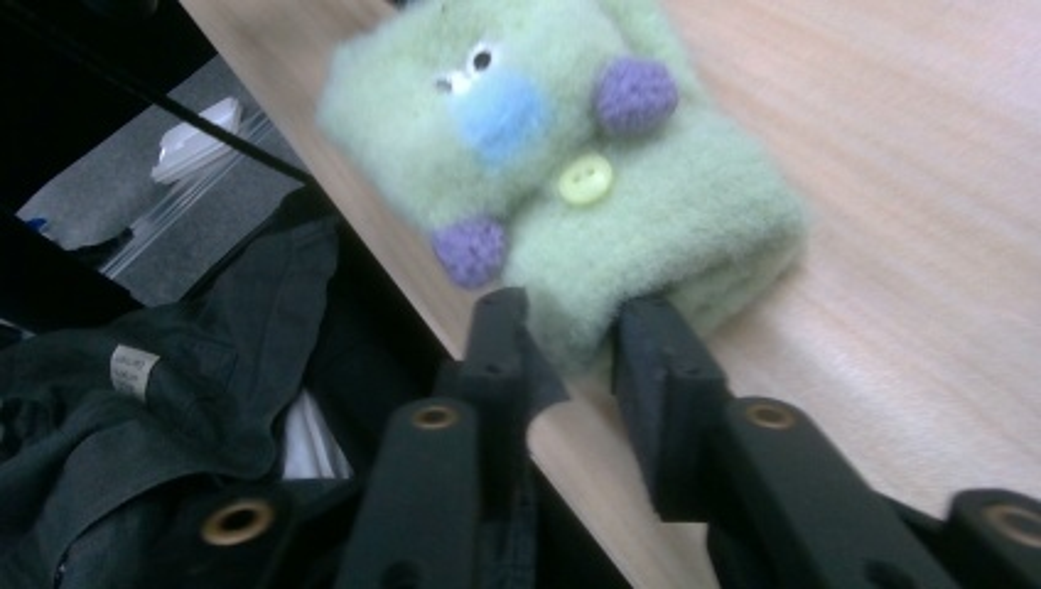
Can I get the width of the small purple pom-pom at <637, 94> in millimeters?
16 millimeters
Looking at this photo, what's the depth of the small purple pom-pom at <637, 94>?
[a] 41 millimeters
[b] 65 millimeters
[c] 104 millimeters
[c]
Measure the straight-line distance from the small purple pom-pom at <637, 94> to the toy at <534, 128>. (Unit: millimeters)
21 millimeters
